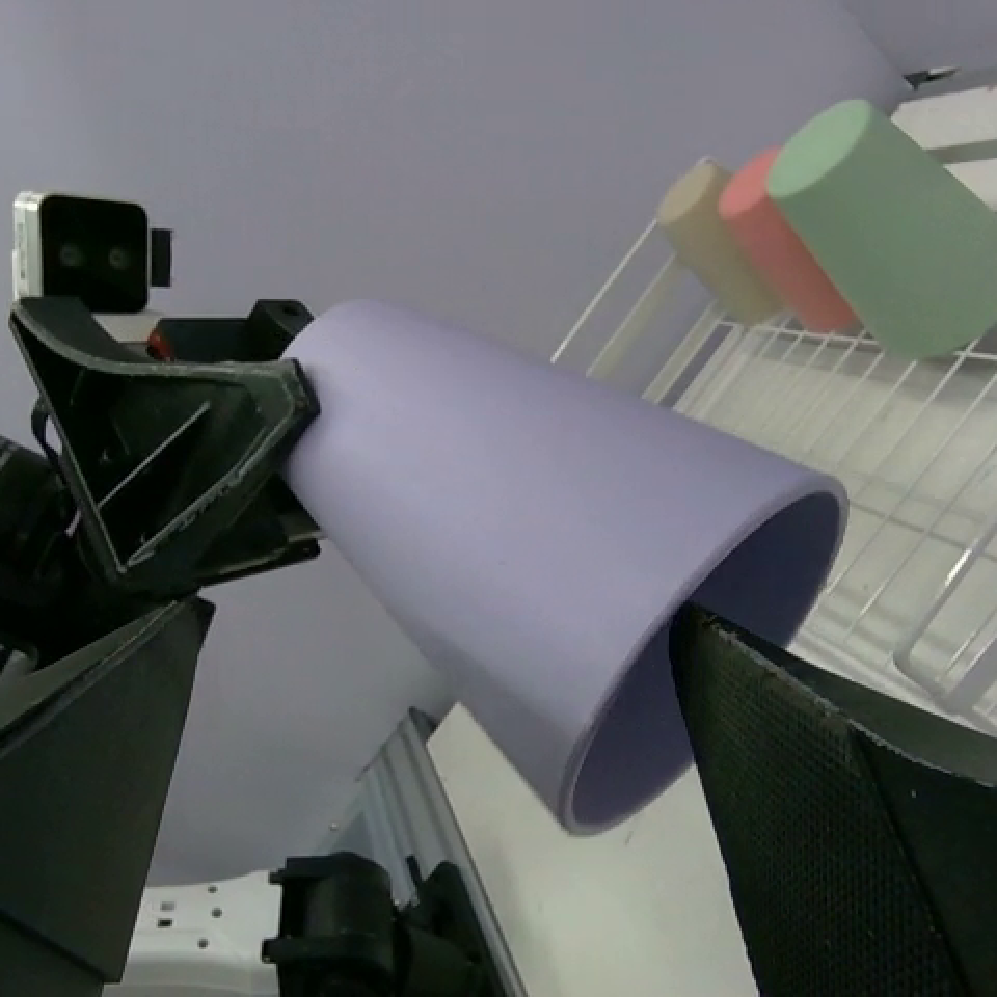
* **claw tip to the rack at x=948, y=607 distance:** 0.374 m
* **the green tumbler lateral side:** right
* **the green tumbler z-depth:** 0.414 m
